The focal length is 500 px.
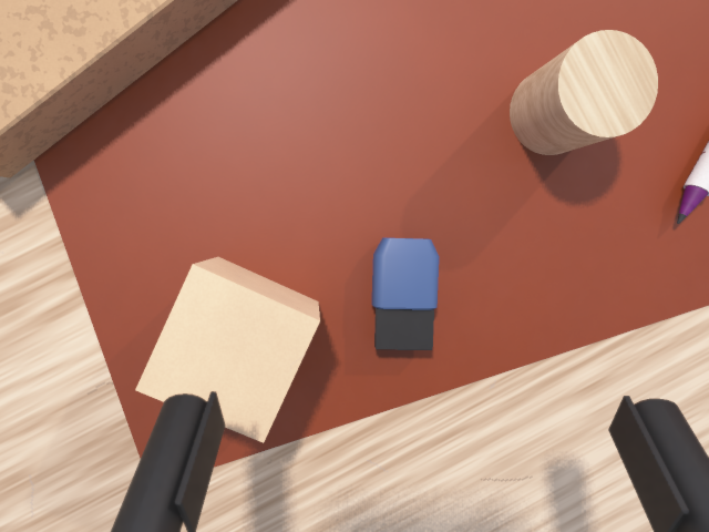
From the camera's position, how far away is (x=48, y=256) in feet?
0.568

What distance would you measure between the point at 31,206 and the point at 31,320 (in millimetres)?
39

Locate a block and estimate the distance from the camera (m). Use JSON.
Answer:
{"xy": [233, 344], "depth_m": 0.141}

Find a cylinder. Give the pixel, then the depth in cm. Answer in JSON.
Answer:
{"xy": [585, 94], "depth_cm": 14.8}

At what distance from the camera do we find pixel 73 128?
0.555 feet

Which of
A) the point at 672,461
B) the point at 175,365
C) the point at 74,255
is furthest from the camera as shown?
the point at 74,255

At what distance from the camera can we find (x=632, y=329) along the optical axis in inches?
7.59

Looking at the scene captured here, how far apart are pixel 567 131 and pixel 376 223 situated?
0.069m

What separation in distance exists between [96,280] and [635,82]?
18.4 cm

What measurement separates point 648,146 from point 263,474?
188 mm

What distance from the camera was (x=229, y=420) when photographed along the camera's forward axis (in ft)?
0.469

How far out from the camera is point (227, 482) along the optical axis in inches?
7.25

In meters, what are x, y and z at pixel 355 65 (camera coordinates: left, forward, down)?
(0.000, 0.177, -0.070)

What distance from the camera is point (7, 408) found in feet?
0.576

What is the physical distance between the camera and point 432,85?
180 mm

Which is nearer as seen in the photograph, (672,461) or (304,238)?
(672,461)

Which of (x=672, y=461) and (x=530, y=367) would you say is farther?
(x=530, y=367)

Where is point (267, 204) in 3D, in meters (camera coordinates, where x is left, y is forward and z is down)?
(0.031, 0.178, -0.022)

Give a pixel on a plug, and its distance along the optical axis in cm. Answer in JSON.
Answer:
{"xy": [404, 294], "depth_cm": 17.3}

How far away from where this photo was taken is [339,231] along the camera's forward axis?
0.592 feet
